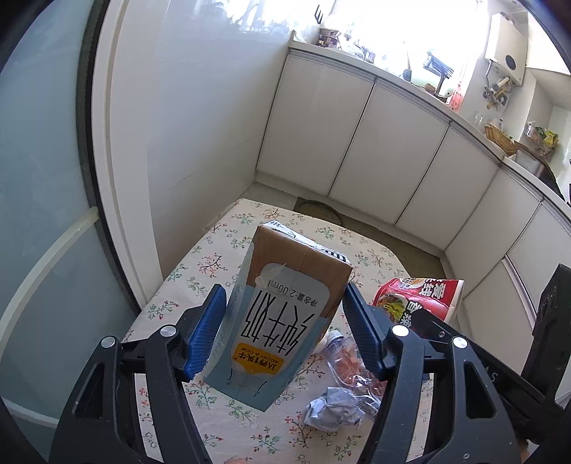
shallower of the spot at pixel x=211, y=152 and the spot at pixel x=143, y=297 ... spot at pixel x=143, y=297
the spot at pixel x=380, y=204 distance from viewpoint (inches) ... 41
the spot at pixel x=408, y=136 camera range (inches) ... 32
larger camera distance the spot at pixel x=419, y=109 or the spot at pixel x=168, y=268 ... spot at pixel x=419, y=109
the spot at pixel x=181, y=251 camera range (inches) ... 26
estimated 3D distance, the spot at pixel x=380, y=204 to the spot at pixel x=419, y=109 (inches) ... 21
